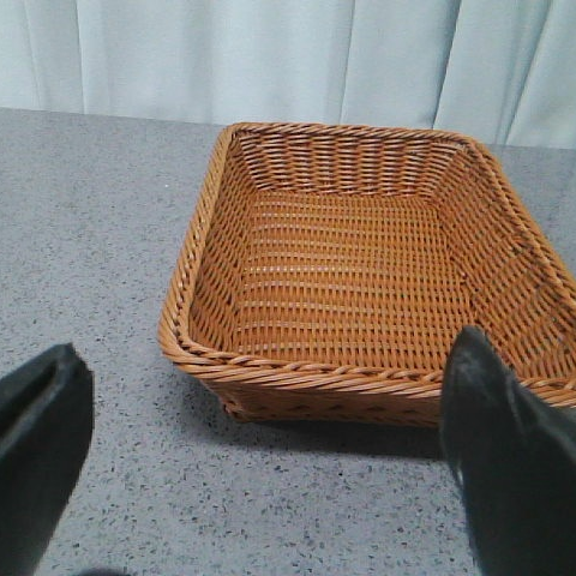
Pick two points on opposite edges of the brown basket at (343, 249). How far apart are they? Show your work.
Real size ~ 24.3 cm
Edges: (175, 270), (573, 279)
Size in the image = sqrt((573 - 175)**2 + (279 - 270)**2) = 398 px
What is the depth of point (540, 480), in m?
0.080
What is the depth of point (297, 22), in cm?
66.5
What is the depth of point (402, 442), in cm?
33.3
